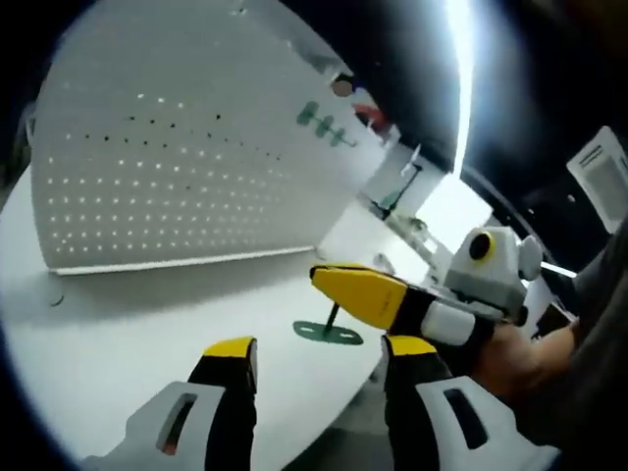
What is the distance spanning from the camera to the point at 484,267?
0.121 m

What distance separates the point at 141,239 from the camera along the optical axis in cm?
22.4

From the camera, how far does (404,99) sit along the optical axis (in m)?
2.989

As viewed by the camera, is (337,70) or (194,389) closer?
(194,389)

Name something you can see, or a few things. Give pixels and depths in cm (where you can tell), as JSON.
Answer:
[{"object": "white perforated mounting plate", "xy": [166, 167], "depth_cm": 19.2}, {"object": "white table", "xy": [129, 324]}, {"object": "green hook assembly", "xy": [328, 332]}]

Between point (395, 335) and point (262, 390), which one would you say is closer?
point (395, 335)

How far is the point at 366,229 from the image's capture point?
4.403ft

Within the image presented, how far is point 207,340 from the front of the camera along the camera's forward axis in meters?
0.244

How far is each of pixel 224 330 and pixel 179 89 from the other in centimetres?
32.6

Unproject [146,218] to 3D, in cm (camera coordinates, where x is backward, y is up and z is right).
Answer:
(-21.3, 2.9, -23.2)

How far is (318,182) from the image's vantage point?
43.6 cm

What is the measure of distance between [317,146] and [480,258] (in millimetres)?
318

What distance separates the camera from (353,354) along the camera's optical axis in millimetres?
389

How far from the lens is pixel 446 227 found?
4465 millimetres

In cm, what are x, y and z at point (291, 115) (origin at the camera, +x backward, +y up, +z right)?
(-26.6, 18.3, -3.7)

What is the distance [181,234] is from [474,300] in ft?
1.225

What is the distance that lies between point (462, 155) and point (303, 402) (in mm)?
4558

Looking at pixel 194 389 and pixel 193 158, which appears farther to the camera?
pixel 193 158
